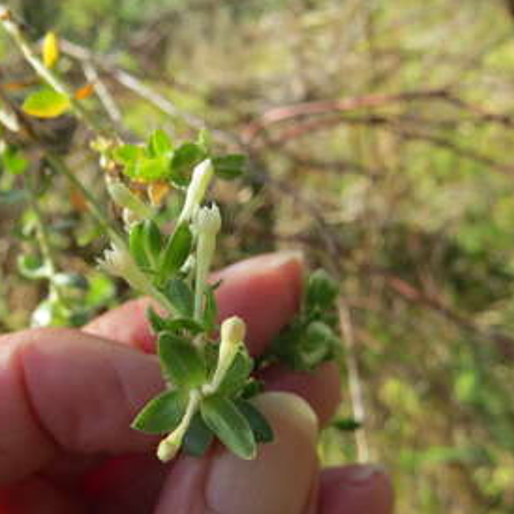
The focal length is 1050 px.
Tell me how far into the scene the plant sprig at (196, 329) sits, measured from the camera. I need it in cm. Answer in JSON. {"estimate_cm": 13.9}
So how far is the small white flower at (227, 349) from the green leaf at (229, 426), in cm? Answer in JSON. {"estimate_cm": 1.0}
What depth would a depth sensor at the camera report for the small white flower at (227, 349), in cm? Answer in JSON. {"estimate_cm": 13.7}
how long is the thing, the small white flower at (227, 349)
I need it in cm. Answer in JSON. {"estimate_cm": 1.0}
